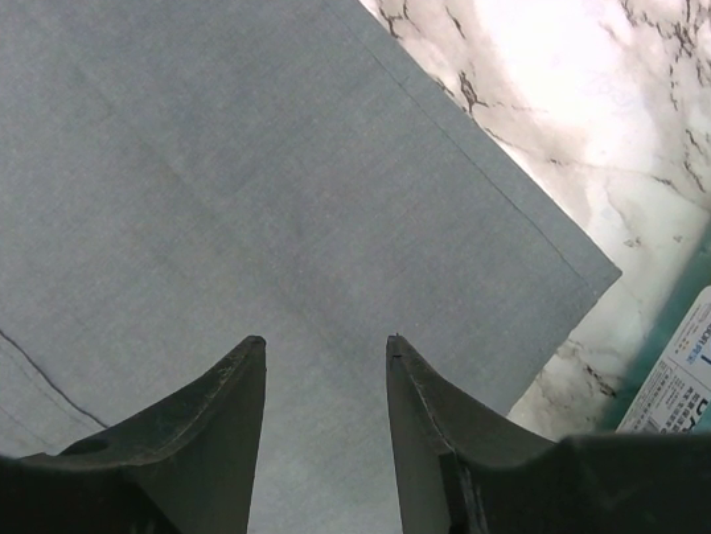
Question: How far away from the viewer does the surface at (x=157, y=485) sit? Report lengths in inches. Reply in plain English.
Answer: The range from the camera to the surface at (x=157, y=485) is 2.5 in.

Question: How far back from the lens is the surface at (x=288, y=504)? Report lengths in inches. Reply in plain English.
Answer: The range from the camera to the surface at (x=288, y=504) is 9.9 in.

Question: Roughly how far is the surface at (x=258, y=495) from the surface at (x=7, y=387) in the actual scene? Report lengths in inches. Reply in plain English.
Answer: Measured in 3D, the distance from the surface at (x=258, y=495) to the surface at (x=7, y=387) is 5.0 in.

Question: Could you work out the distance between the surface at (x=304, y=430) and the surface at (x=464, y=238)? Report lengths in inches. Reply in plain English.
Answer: Measured point to point, the surface at (x=304, y=430) and the surface at (x=464, y=238) are 4.5 in apart.

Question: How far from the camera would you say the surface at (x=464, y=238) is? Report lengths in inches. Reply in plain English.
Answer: Along the camera's viewing axis, the surface at (x=464, y=238) is 9.0 in out.

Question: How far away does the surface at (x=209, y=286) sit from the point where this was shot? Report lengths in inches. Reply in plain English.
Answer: The depth at the surface at (x=209, y=286) is 8.9 in.

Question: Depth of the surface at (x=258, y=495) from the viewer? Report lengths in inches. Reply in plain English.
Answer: The distance from the camera to the surface at (x=258, y=495) is 9.8 in.

